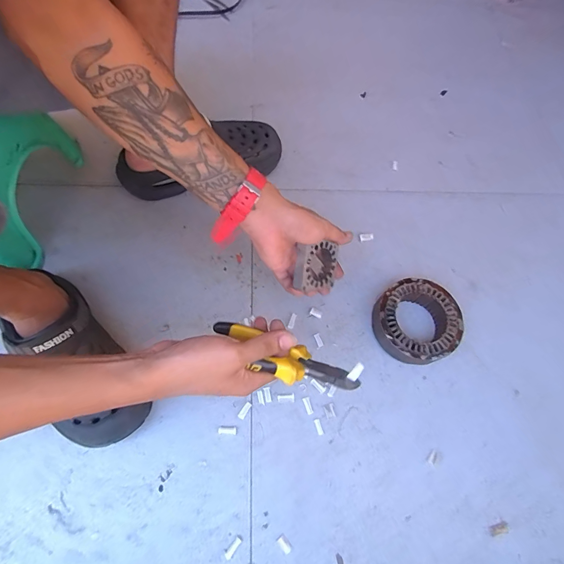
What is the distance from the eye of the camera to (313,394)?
0.499m

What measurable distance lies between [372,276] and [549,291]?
0.295m

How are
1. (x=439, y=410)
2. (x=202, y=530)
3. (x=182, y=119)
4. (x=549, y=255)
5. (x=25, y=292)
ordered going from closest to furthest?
(x=182, y=119), (x=25, y=292), (x=202, y=530), (x=439, y=410), (x=549, y=255)

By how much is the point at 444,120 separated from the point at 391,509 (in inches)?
28.04

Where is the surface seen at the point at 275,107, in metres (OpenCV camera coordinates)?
(-0.013, -0.353, 0.729)

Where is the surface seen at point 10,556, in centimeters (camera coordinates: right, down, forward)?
(-30.9, 31.3, 41.0)

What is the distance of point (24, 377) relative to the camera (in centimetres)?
27.2

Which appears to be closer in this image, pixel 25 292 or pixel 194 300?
pixel 25 292

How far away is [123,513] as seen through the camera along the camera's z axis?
0.433 m

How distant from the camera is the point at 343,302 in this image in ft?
1.841

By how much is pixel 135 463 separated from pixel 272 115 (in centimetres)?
64.5

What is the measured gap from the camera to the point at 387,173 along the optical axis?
2.206 ft

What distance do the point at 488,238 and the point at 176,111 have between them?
554mm

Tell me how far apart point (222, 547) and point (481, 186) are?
0.710 m

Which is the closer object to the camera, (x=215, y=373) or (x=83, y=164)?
(x=215, y=373)

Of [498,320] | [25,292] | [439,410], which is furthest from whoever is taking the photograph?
[498,320]

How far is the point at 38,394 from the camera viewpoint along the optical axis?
271 millimetres

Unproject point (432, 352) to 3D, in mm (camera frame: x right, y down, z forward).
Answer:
(207, 97, 494)

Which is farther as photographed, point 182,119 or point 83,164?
point 83,164

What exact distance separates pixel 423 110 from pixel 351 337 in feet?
1.739

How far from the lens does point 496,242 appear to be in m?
0.632

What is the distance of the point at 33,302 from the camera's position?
0.402m

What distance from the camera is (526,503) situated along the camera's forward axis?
0.464m
